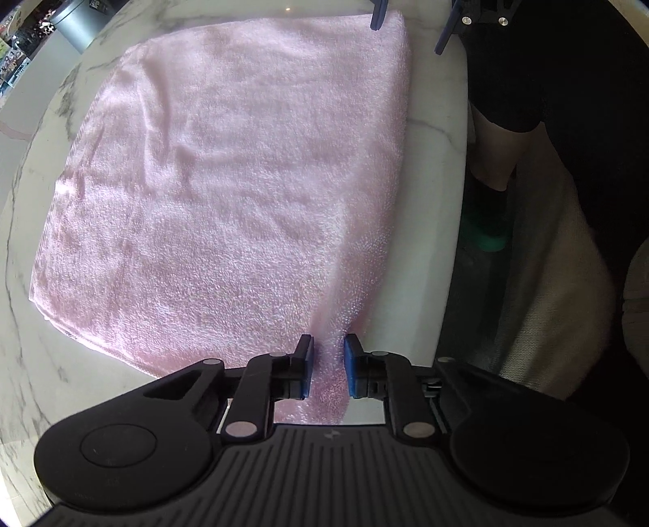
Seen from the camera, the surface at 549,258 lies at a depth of 33.1cm.
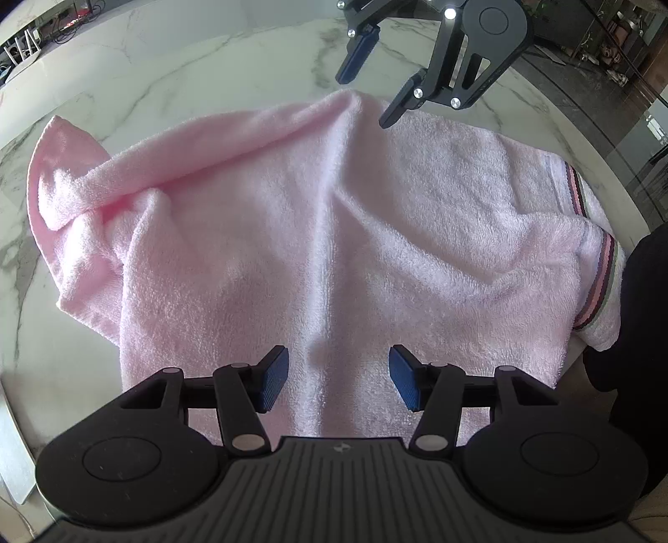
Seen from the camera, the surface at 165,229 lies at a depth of 17.5cm.
